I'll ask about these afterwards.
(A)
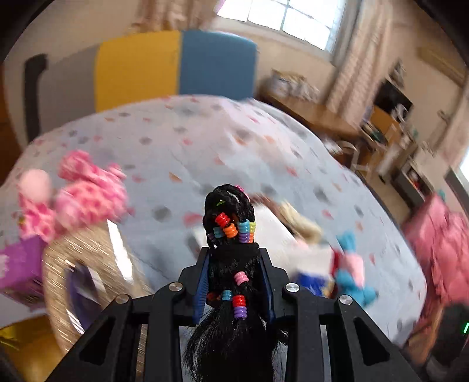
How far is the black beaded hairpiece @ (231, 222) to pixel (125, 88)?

79.2 centimeters

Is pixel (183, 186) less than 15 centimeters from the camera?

no

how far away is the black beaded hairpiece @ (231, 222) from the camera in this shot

12.1 centimeters

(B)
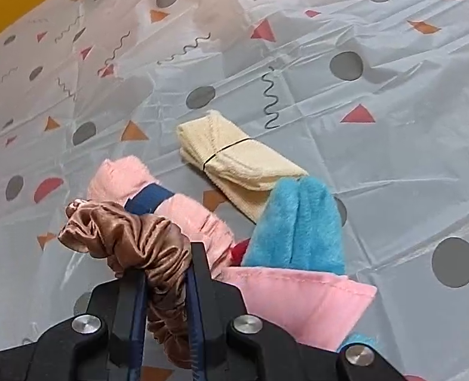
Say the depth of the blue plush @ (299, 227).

16.8 centimeters

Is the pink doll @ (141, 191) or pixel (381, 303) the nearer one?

pixel (381, 303)

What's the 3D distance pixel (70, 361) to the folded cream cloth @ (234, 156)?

19.7 centimeters

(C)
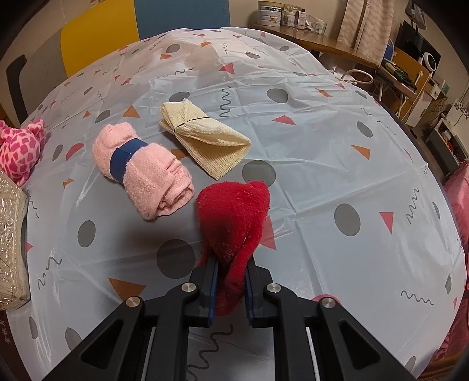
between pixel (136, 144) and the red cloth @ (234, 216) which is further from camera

pixel (136, 144)

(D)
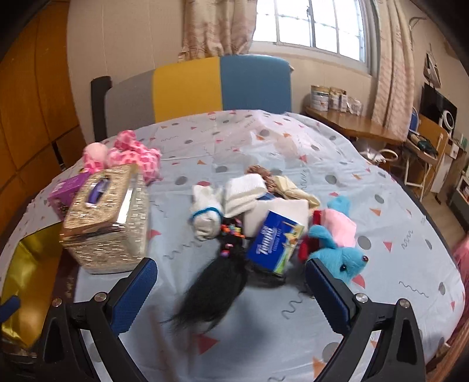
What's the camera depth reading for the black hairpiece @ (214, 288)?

17.2 centimeters

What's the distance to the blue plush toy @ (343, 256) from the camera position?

17.1 centimeters

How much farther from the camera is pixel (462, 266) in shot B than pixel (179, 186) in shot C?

5.9 centimeters

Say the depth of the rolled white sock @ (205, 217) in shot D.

26.9 centimeters

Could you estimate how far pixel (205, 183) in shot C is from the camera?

15.6 centimeters

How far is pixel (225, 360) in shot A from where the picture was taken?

6.3 centimeters

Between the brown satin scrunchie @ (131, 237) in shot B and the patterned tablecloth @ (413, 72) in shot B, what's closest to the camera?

the brown satin scrunchie

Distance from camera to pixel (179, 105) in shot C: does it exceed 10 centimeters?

yes

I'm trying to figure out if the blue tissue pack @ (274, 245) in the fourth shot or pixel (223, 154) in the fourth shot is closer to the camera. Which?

the blue tissue pack @ (274, 245) in the fourth shot

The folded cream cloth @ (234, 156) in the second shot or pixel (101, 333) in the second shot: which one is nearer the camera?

pixel (101, 333) in the second shot

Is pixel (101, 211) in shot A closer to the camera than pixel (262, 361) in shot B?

no

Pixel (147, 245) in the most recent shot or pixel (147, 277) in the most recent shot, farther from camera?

pixel (147, 245) in the most recent shot

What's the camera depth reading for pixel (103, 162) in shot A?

35.9 centimeters

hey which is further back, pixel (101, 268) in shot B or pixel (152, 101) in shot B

pixel (152, 101) in shot B

